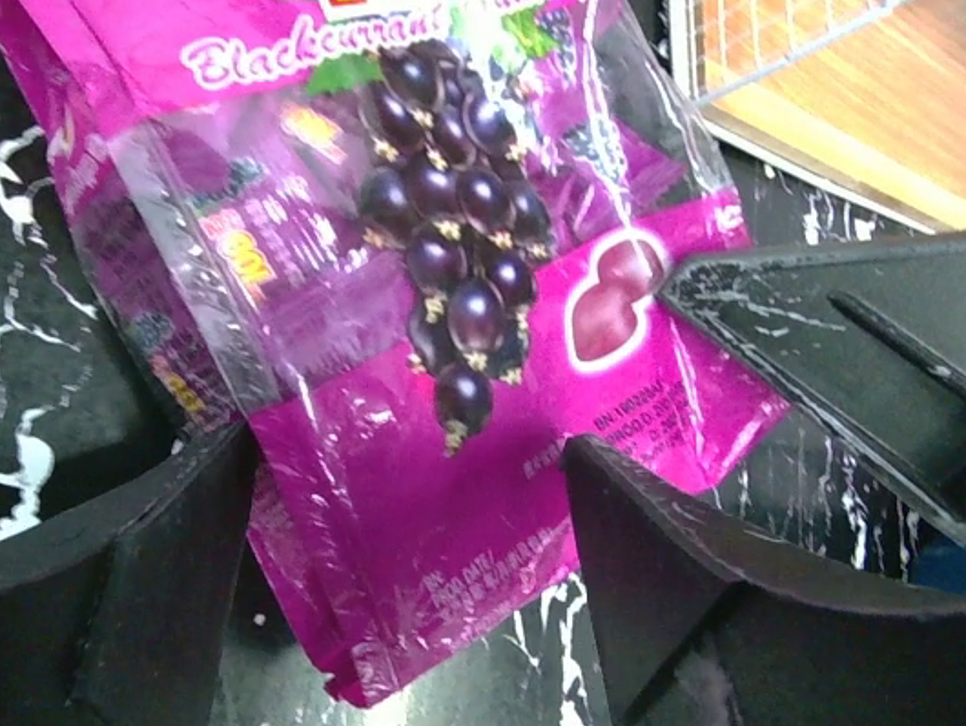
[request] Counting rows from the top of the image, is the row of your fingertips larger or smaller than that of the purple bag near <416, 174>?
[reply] Larger
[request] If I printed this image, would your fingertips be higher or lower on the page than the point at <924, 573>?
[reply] Higher
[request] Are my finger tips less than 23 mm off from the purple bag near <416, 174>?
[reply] Nope
